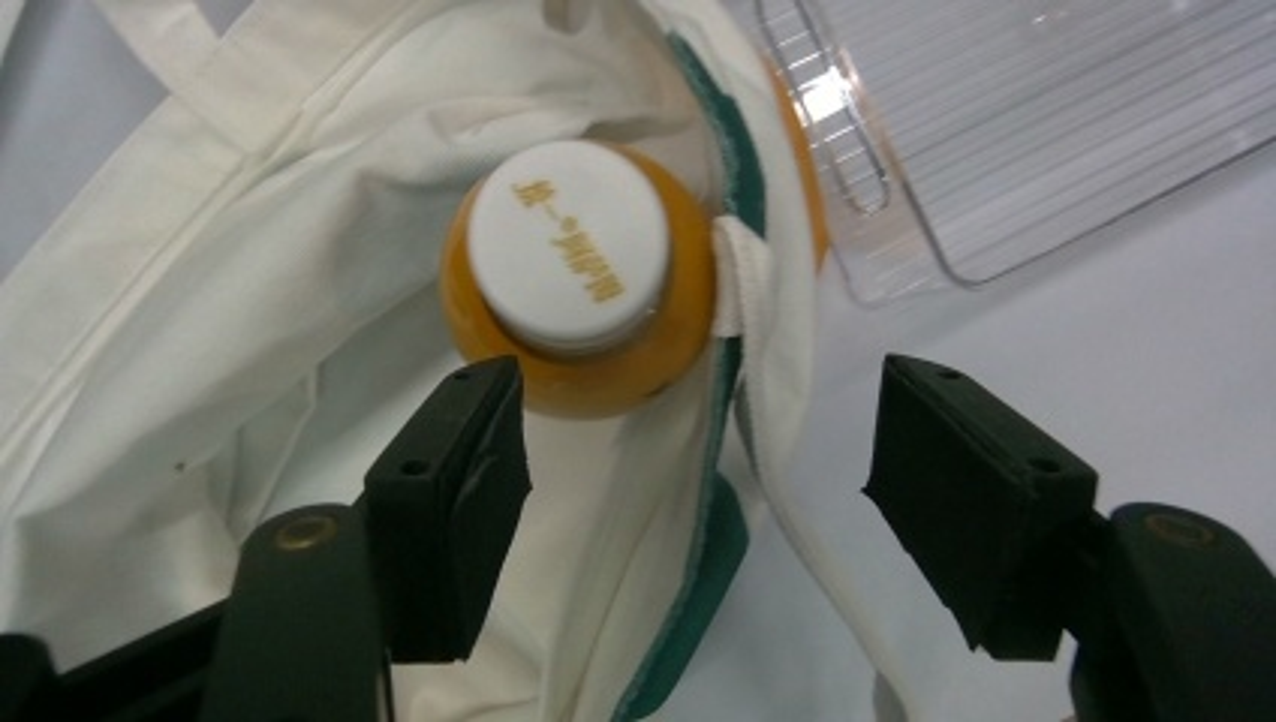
Cropping steadily from the right border, which object starts losing pixels first: the white bag strap at pixel (245, 76) or the white cap at pixel (570, 230)? Answer: the white cap
Is `depth(the white cap at pixel (570, 230)) - depth(the white bag strap at pixel (245, 76))` negative or positive? Answer: negative
Does a push to the right in the image carry the white bag strap at pixel (245, 76) away from or toward the white cap at pixel (570, 230)? Answer: toward
If they were exactly equal in size, which would fill less of the frame: the white bag strap at pixel (245, 76) or the white cap at pixel (570, 230)? Answer: the white bag strap
